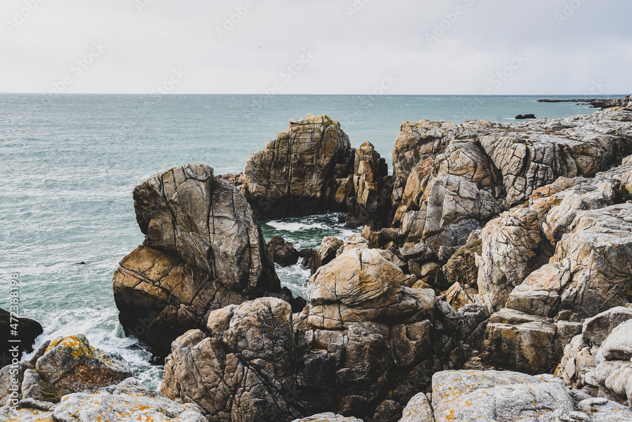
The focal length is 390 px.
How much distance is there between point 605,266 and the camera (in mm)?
15086

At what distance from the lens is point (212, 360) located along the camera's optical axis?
1386 cm

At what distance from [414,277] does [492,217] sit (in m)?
8.42

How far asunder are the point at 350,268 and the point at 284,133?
35825mm

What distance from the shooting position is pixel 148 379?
72.0ft

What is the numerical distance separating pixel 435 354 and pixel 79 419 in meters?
12.6

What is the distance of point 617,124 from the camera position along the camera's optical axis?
136 ft

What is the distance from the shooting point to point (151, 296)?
81.3 ft

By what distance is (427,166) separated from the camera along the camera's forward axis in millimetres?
37000

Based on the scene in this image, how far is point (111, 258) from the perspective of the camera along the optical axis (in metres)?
37.3

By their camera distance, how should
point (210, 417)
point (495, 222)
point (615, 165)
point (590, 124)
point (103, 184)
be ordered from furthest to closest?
1. point (103, 184)
2. point (590, 124)
3. point (615, 165)
4. point (495, 222)
5. point (210, 417)

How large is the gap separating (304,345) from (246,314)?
258 cm

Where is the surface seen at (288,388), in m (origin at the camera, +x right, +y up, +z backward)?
(-0.97, -6.27, -13.84)

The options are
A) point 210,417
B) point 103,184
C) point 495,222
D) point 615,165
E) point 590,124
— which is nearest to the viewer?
point 210,417

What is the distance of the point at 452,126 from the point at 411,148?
21.2 ft

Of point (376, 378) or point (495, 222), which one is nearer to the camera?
point (376, 378)

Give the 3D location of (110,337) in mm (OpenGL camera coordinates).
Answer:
(-13680, -8410, -26188)

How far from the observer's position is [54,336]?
85.5 feet

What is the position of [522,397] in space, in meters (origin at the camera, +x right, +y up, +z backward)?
(4.57, -4.14, -8.70)

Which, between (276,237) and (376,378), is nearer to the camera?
(376,378)

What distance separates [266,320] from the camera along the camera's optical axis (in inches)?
555

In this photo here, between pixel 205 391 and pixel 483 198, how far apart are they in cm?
2376

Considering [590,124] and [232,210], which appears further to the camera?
[590,124]
